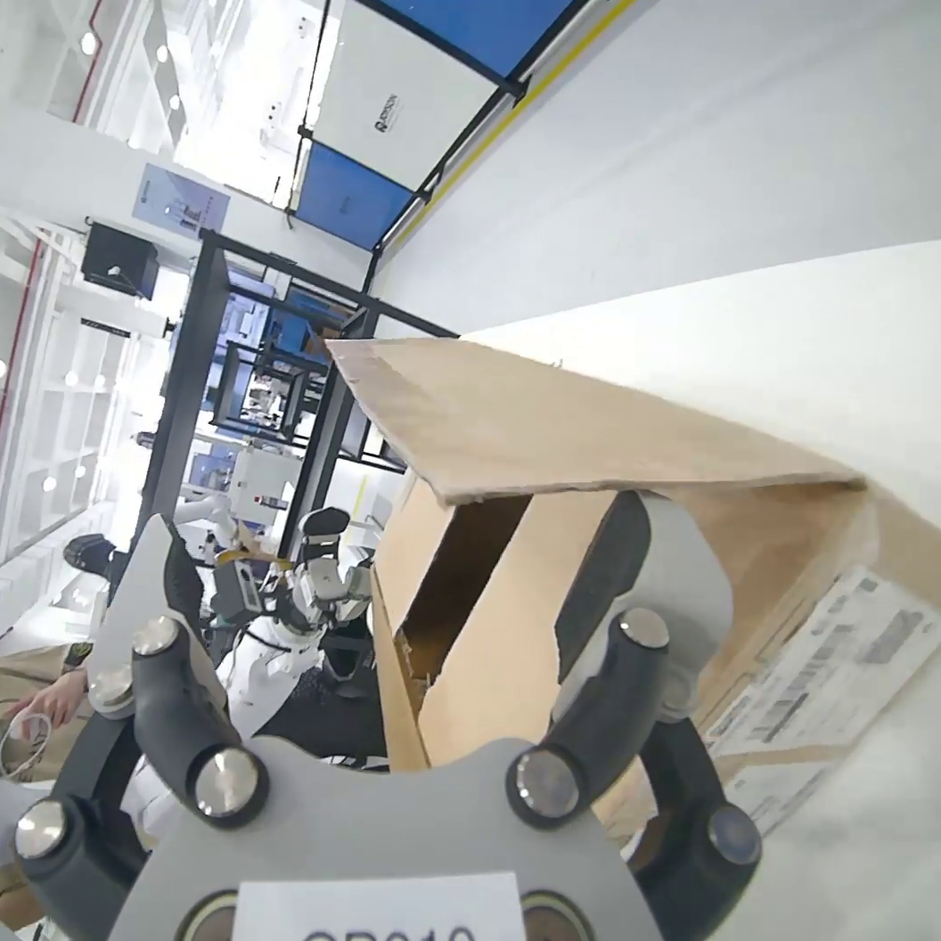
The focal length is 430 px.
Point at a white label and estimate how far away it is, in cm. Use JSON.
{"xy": [450, 906], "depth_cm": 4.5}
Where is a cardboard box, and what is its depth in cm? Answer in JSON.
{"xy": [521, 452], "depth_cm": 11.8}
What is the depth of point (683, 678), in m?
0.078
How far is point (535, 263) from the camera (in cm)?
180.0
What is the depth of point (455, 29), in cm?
201.0
